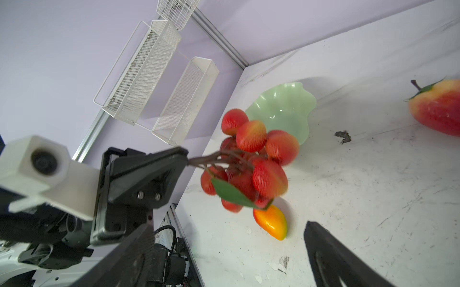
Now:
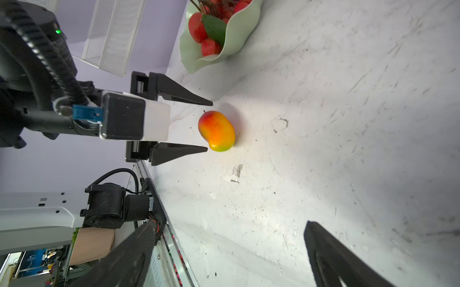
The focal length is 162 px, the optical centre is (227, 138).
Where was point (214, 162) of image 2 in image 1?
[259, 246]
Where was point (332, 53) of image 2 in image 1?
[361, 191]
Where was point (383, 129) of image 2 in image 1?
[407, 266]
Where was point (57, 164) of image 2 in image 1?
hidden
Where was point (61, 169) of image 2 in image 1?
hidden
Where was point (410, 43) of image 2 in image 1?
[416, 207]
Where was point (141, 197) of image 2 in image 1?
[179, 260]
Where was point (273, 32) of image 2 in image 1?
[313, 155]
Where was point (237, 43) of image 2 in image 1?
hidden
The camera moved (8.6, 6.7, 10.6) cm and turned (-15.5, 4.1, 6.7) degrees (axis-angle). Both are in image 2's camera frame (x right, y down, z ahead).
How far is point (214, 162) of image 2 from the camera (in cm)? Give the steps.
Same point in image 1: (259, 246)
Lens distortion: small, but non-square pixels can throw off triangulation
Depth ≈ 28.8 cm
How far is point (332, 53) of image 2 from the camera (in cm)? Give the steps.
Same point in image 1: (361, 191)
Lens distortion: small, but non-square pixels can throw off triangulation
Depth ≈ 17.4 cm
